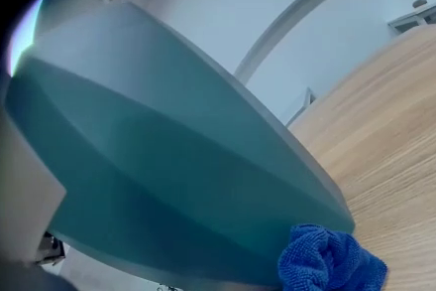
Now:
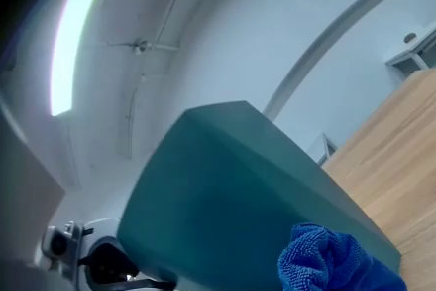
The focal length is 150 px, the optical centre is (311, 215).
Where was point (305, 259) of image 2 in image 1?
on the gripper
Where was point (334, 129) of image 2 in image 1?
[319, 83]
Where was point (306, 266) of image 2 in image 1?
on the gripper
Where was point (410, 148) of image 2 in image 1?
[390, 88]
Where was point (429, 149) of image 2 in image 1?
[412, 88]
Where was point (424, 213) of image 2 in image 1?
[392, 156]
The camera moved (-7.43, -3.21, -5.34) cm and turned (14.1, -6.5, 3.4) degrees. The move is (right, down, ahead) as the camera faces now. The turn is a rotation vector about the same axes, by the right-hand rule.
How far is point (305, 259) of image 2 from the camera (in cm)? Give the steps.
Same point in image 1: it moves with the camera, so can't triangulate
Depth: about 8.0 cm
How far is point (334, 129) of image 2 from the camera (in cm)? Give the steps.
Same point in image 1: (319, 83)
Lens distortion: too large to triangulate
Depth: about 180.4 cm
